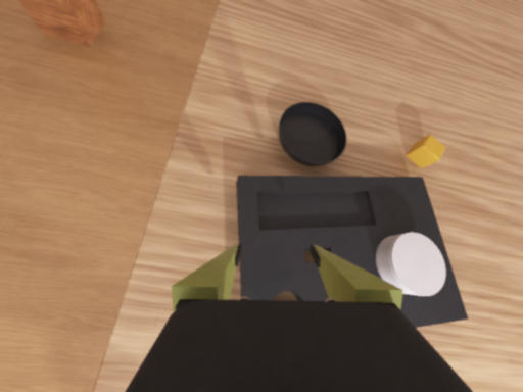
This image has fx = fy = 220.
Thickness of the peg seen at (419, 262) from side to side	2.1 in
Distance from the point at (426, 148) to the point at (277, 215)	7.9 in
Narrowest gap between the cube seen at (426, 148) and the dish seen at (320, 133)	3.6 in
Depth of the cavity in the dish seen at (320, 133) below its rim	0.5 in
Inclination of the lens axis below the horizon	69 deg
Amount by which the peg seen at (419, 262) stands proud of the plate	0.8 in
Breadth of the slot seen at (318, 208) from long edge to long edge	1.4 in
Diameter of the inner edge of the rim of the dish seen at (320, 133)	3.1 in
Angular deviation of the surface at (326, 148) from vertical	90 deg
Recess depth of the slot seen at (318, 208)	0.2 in
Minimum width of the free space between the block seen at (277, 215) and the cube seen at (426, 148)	1.2 in
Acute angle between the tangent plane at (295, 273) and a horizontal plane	0 deg
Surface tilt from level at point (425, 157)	89 deg
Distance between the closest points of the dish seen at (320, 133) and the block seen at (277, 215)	0.6 in
